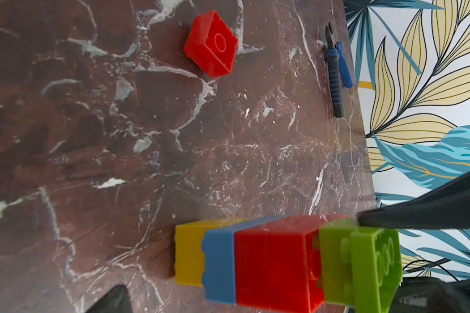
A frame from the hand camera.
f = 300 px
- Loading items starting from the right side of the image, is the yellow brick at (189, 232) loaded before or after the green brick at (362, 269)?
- after
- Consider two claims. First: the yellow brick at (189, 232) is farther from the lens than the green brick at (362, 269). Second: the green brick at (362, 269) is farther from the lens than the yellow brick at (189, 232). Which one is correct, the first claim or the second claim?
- the first claim
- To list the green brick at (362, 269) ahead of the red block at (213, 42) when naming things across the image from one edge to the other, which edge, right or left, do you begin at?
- right
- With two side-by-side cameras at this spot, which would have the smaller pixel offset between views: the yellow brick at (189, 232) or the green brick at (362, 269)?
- the yellow brick
